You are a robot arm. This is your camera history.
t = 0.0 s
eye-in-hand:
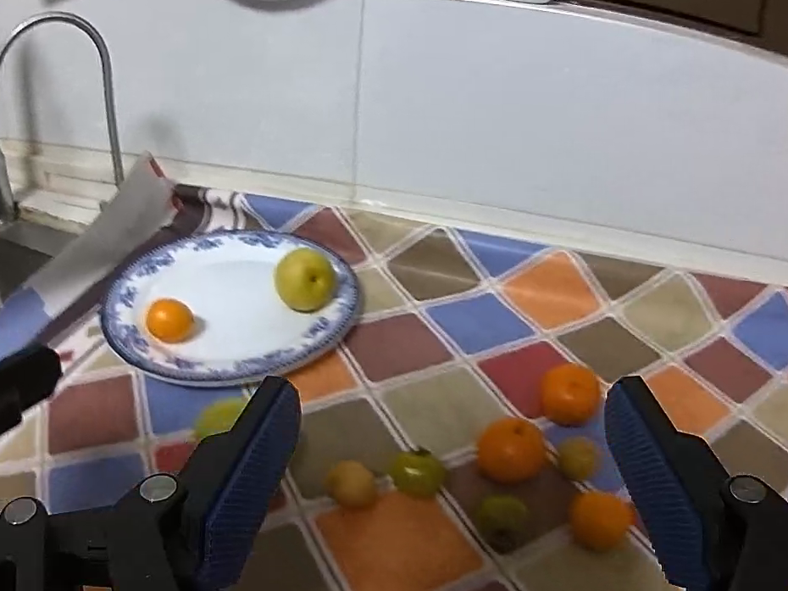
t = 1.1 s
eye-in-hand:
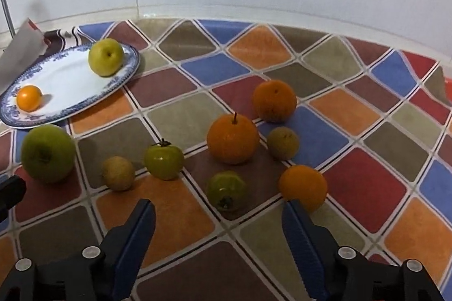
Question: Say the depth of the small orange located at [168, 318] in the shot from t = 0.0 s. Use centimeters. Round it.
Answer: 34 centimeters

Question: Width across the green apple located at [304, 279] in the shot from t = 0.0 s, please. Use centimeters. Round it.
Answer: 5 centimeters

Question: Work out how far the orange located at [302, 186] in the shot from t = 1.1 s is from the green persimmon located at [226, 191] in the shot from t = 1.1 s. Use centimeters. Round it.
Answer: 5 centimeters

